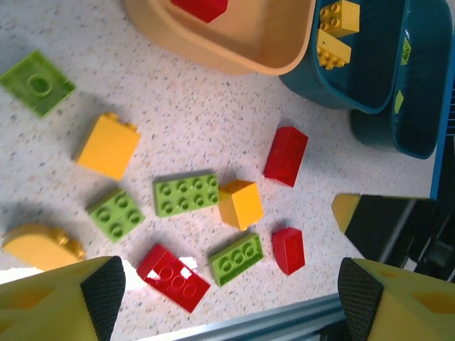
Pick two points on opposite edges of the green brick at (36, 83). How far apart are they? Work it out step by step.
Actual size ≈ 3.0 cm
Edges: (20, 100), (54, 66)
Size in pixels = √((54 - 20)² + (100 - 66)²) = 48 px
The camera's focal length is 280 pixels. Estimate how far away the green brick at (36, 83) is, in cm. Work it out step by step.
Depth = focal length × actual size / size in pixels = 280 × 3.0 / 48 = 17.5 cm
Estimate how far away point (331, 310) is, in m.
0.434
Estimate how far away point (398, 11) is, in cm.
35.0
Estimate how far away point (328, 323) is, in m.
0.428
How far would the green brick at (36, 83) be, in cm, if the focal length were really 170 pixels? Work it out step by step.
Depth = focal length × actual size / size in pixels = 170 × 3.0 / 48 = 10.6 cm
